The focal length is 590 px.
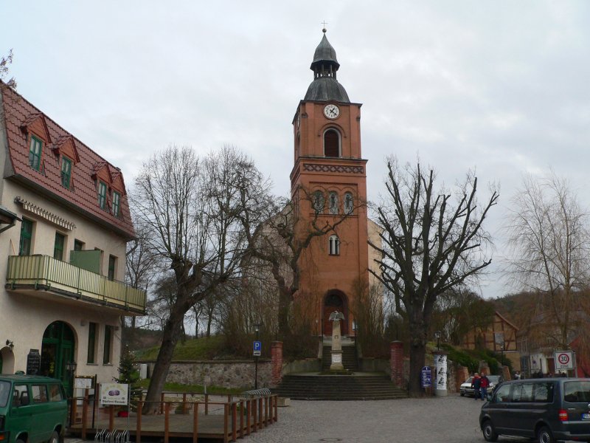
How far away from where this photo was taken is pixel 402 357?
32.8 metres

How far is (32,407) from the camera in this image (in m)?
11.8

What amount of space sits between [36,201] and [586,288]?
2220 cm

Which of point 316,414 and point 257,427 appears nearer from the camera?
point 257,427

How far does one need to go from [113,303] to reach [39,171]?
20.0 feet

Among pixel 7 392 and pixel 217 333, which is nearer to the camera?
pixel 7 392

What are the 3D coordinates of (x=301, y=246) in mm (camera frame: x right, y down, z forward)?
(435, 1715, 40906)

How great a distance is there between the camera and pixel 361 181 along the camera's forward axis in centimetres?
4909

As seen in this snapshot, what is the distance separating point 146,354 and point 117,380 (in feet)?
73.7

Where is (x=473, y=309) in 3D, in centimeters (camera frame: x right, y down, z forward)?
(1426, 703, 4697)

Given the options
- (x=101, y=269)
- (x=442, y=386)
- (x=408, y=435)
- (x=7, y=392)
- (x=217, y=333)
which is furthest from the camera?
(x=217, y=333)

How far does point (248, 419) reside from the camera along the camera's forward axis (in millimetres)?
16484

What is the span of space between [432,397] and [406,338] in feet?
21.6

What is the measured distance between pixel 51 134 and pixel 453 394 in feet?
86.3

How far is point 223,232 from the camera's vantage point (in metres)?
23.1

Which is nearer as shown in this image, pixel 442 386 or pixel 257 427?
pixel 257 427

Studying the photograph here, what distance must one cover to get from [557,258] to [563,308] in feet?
7.30

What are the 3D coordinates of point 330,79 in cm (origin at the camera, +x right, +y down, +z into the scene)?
(319, -1267, 5259)

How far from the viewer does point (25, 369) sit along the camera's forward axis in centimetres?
1905

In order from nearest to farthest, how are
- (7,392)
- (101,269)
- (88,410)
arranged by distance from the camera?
(7,392) → (88,410) → (101,269)

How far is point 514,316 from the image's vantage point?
27422mm

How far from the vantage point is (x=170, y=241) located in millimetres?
22047

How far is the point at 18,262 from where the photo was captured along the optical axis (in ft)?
61.1
